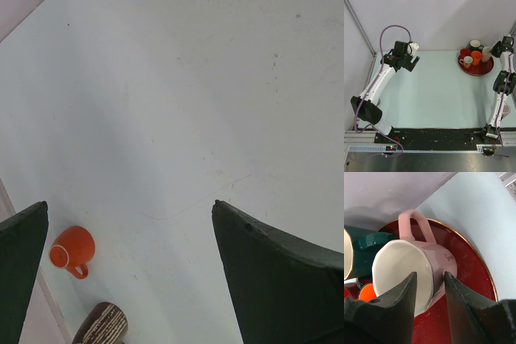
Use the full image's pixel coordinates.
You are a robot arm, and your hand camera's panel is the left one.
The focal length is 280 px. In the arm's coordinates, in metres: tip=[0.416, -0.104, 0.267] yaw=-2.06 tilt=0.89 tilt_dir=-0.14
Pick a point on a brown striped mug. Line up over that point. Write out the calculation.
Brown striped mug: at (103, 325)
Going straight down, the gripper lands at: (204, 176)
Error right in the picture ≈ -0.137 m
Error up in the picture ≈ -0.223 m
Picture right, in the arm's axes = (cos(yaw), sin(yaw)) = (cos(-2.06), sin(-2.06)) = (-0.470, -0.883)
Picture up, in the arm's axes = (-sin(yaw), cos(yaw)) = (0.883, -0.470)
Move = error right * picture right + error up * picture up = -0.137 * (-0.470, -0.883) + (-0.223) * (0.883, -0.470) = (-0.133, 0.226) m
Goal = tip + move = (0.416, -0.104) + (-0.133, 0.226) = (0.283, 0.122) m
Length of the move = sqrt((-0.133)^2 + 0.226^2) = 0.262 m
Lined up already (within 0.02 m)? 0.262 >= 0.02, so no
